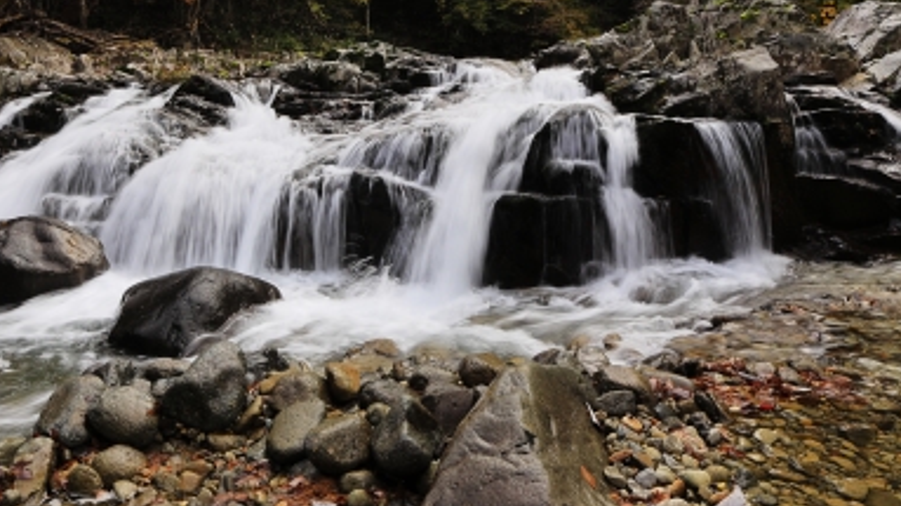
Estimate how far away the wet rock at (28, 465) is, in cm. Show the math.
Edge pixels: (38, 435), (21, 503)
Actual span ≈ 37.8 cm
Span in the image = √((38 - 21)² + (503 - 435)²) = 70 px
Focal length ≈ 630 px
Distance = focal length × actual span / span in the image = 630 × 37.8 / 70 = 340.2 cm
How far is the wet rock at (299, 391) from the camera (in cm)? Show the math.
Edge pixels: (268, 396), (323, 379)
Actual span ≈ 37.5 cm
Span in the image = √((323 - 268)² + (396 - 379)²) = 58 px
Distance = focal length × actual span / span in the image = 630 × 37.5 / 58 = 407.3 cm
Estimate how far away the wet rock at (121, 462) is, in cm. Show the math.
Edge pixels: (89, 462), (147, 462)
Actual span ≈ 31.9 cm
Span in the image = 147 - 89 = 58 px
Distance = focal length × actual span / span in the image = 630 × 31.9 / 58 = 346.5 cm
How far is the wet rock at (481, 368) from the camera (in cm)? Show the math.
Edge pixels: (457, 368), (504, 368)
Actual span ≈ 31.1 cm
Span in the image = 504 - 457 = 47 px
Distance = focal length × actual span / span in the image = 630 × 31.1 / 47 = 416.9 cm
